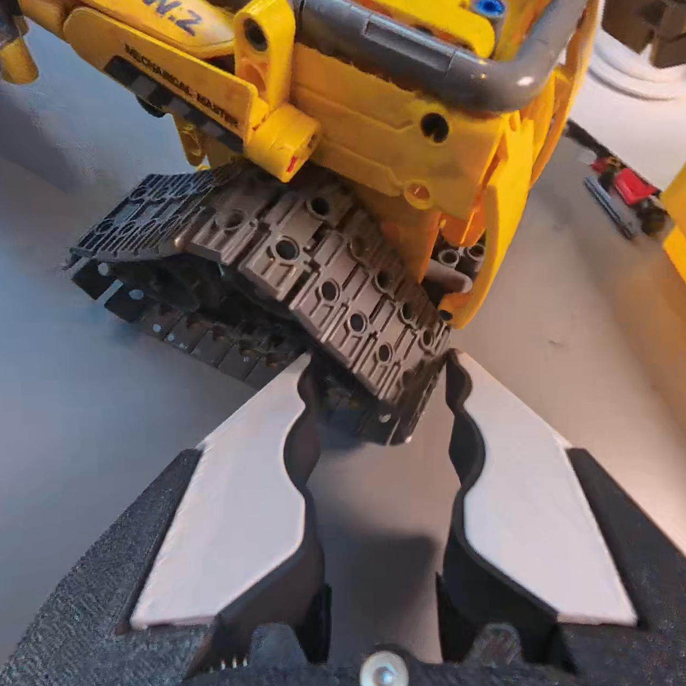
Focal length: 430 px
What's the z-distance of the spot at pixel (x=182, y=359) from the camera? Answer: About 17.7 centimeters
Which is the more distant of the spot at pixel (x=298, y=40) and the spot at pixel (x=566, y=617)? Answer: The spot at pixel (x=298, y=40)
How far off is the spot at pixel (x=577, y=490) from whoever took this picture? Answer: About 7.5 centimeters
When you look at this photo, can you tell me which of the two, the spot at pixel (x=273, y=588) or the spot at pixel (x=354, y=509), is positioned farther away from the camera that took it? Answer: The spot at pixel (x=354, y=509)
the spot at pixel (x=573, y=574) further than 2 centimeters from cam
True or false? Answer: True
Let me check the distance from the spot at pixel (x=354, y=509) to the spot at pixel (x=298, y=40). Answer: About 13.0 centimeters
The spot at pixel (x=577, y=490) and the spot at pixel (x=566, y=617): distance? Answer: About 2.7 centimeters
Report the point-to-point distance between the spot at pixel (x=182, y=359) and the spot at pixel (x=273, y=588). Answer: About 12.7 centimeters
